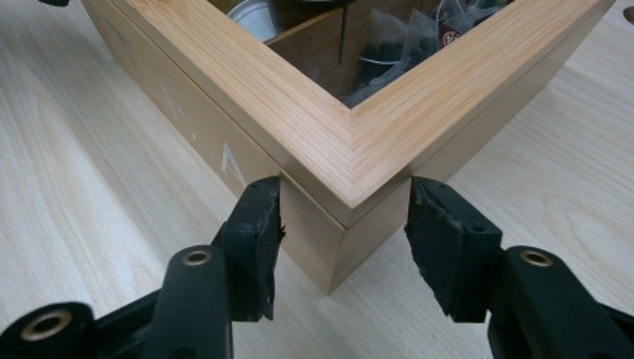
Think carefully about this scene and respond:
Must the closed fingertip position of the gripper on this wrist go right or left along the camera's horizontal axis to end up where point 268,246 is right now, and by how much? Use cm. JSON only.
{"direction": "left", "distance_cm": 2.0}

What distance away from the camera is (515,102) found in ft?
0.564

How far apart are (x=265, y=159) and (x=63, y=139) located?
17.4 centimetres

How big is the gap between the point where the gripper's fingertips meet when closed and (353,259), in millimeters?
34

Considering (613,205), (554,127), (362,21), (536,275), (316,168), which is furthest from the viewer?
(554,127)

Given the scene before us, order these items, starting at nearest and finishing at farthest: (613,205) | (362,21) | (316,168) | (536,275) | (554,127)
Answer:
(536,275) → (316,168) → (362,21) → (613,205) → (554,127)

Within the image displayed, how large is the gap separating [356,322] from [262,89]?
0.108m

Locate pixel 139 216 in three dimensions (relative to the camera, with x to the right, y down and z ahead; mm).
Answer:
(-93, 19, 170)

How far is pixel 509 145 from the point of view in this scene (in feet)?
0.677

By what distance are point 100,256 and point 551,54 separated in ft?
0.755

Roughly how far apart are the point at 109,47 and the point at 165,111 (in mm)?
74

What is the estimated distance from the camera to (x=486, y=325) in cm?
14.5

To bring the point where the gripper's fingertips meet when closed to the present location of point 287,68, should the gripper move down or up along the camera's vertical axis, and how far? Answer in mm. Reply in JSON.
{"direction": "up", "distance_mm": 37}

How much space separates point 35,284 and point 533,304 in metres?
0.193

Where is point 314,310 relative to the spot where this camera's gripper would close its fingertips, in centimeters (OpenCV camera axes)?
(-1.0, 5.3, 3.5)

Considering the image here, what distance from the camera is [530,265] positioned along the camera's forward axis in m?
0.062

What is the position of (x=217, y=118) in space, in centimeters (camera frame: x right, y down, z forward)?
(-3.2, -2.0, 10.6)

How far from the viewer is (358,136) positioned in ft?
0.302

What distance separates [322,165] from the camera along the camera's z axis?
0.087 m

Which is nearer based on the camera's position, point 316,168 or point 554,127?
point 316,168

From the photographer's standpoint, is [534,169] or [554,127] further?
[554,127]

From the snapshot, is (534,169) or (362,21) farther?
(534,169)

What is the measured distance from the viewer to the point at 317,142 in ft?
0.297

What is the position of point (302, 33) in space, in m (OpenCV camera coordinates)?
(-0.006, -0.064, 0.142)

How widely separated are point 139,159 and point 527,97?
23.9cm

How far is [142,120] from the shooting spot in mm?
206

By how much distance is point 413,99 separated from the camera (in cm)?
10.1
